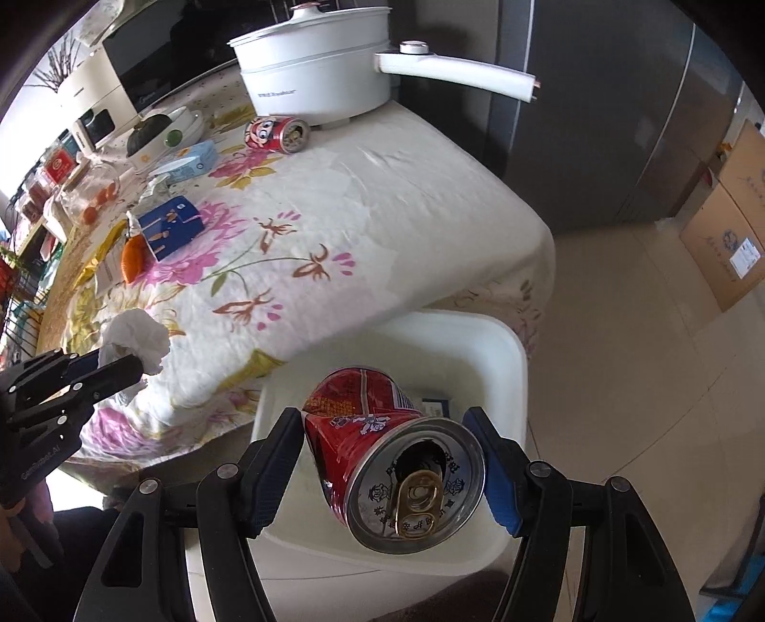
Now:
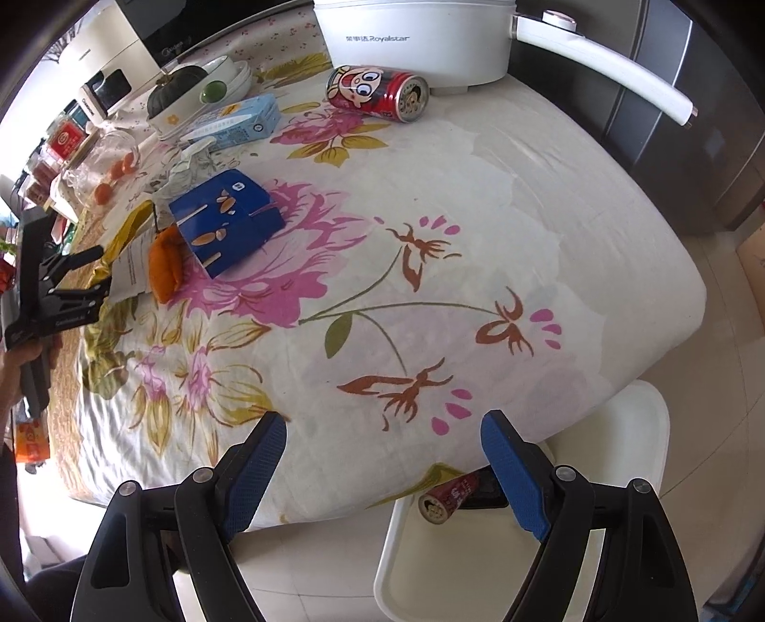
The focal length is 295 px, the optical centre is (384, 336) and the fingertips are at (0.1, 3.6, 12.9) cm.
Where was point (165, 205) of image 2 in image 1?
[136, 220]
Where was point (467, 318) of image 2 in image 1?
[290, 265]
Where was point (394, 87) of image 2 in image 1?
[279, 130]
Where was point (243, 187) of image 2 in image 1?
[183, 206]
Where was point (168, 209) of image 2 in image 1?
[137, 223]
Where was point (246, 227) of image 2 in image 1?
[181, 229]
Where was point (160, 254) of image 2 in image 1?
[130, 252]
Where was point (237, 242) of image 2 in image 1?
[175, 239]
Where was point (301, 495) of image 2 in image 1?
[183, 380]
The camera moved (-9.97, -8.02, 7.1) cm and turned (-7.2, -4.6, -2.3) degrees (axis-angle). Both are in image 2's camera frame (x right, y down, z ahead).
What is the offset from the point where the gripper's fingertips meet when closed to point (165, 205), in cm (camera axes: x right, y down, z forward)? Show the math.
In image 1: (136, 220)
Lens distortion: too large to triangulate
Estimated depth ≈ 18.3 cm
Right of the camera ≈ -18.8 cm
Down from the camera ≈ -11.2 cm
Offset = (right, down, depth) - fingertips = (-18.8, -11.2, 18.3) - (0.1, 3.6, 12.9) = (-18.9, -14.8, 5.4) cm
Between the fingers? no
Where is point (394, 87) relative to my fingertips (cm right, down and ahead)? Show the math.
In image 1: (279, 130)
Lens distortion: too large to triangulate
Estimated depth ≈ 17.3 cm
Right of the camera ≈ 0.8 cm
Down from the camera ≈ -19.9 cm
Offset = (right, down, depth) - fingertips = (0.8, -19.9, 17.3) - (0.1, 3.6, 12.9) = (0.7, -23.5, 4.4) cm
Between the fingers? no
